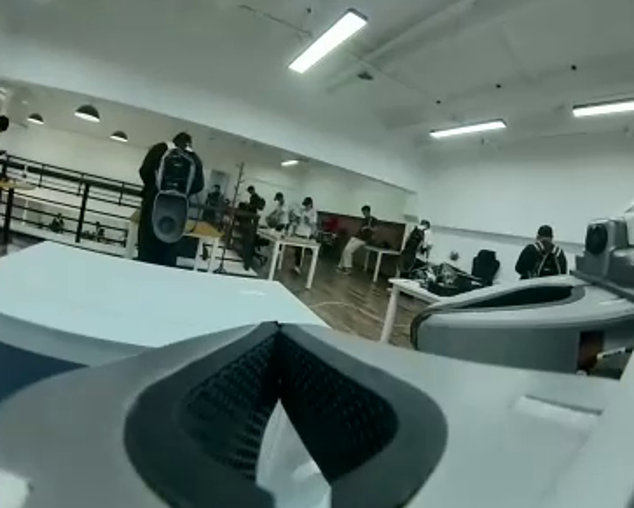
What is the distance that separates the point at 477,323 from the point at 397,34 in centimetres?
360.5

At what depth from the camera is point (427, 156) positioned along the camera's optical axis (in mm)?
5448

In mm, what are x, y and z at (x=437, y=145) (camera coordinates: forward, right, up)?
(5243, 2690, 2245)

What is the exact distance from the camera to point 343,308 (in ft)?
11.545

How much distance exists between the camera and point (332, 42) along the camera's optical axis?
76.56 inches

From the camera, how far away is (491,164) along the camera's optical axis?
4402 mm

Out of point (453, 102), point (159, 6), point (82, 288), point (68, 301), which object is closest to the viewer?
point (68, 301)

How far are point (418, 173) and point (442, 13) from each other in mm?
3663

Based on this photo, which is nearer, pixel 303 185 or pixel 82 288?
pixel 82 288

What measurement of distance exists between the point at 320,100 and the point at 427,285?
130.91 inches

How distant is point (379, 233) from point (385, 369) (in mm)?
5591

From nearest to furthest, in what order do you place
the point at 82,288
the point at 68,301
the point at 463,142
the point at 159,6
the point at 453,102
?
the point at 68,301 < the point at 82,288 < the point at 159,6 < the point at 453,102 < the point at 463,142

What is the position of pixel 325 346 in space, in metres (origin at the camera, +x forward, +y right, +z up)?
(0.094, 0.003, -0.033)

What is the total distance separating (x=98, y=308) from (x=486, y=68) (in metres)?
4.136

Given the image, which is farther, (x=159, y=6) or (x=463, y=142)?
(x=463, y=142)

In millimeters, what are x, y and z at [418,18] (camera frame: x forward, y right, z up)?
(2113, 1223, 2484)

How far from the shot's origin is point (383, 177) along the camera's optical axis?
493.4cm

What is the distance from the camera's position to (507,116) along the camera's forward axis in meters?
3.477

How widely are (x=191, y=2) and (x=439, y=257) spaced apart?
6035 millimetres

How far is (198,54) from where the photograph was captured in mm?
2666

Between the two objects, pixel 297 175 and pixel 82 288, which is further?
pixel 297 175

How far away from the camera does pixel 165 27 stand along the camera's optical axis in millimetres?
2287

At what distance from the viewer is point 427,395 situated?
0.059 meters
